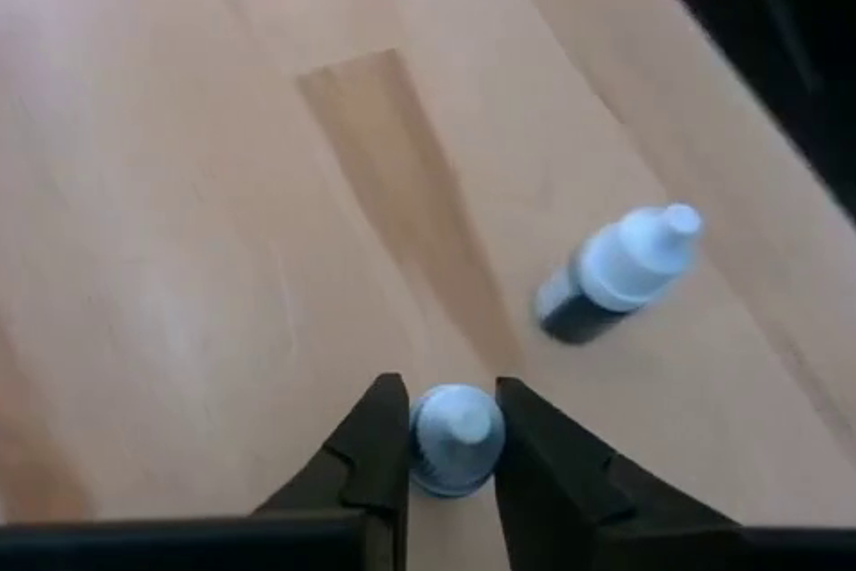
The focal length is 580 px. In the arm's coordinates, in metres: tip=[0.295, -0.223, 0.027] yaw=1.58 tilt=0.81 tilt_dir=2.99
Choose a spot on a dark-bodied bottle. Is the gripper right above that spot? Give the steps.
Dark-bodied bottle: at (614, 270)
Where the gripper would land: (443, 436)
Gap right in the image ≈ 0.023 m
Gap up in the image ≈ 0.022 m
Image right, in the arm's axes = (cos(yaw), sin(yaw)) = (cos(1.58), sin(1.58)) = (-0.009, 1.000)
Image up, in the arm's axes = (-sin(yaw), cos(yaw)) = (-1.000, -0.009)
Move = gap right × image right + gap up × image up = 0.023 × (-0.009, 1.000) + 0.022 × (-1.000, -0.009) = (-0.022, 0.023) m
Target = tip + move = (0.295, -0.223) + (-0.022, 0.023) = (0.273, -0.200) m
Distance to move = √((-0.022)² + 0.023²) = 0.032 m
Lined up (within 0.02 m)? 0.032 ≥ 0.02, so no
